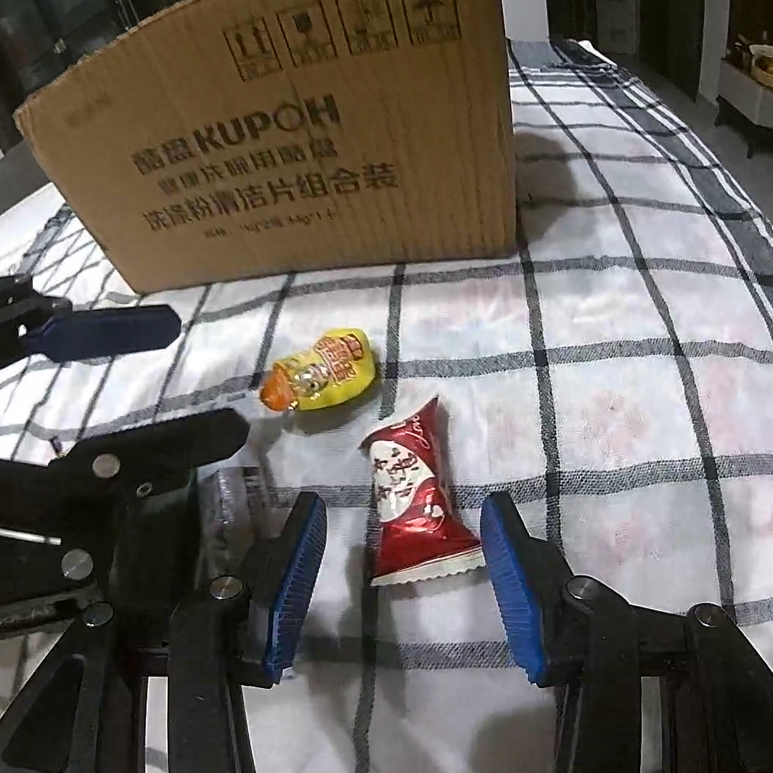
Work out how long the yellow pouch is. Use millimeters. 47 mm
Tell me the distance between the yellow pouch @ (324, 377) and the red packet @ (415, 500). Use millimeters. 62 mm
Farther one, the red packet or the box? the box
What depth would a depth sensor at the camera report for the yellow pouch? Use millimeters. 166 mm
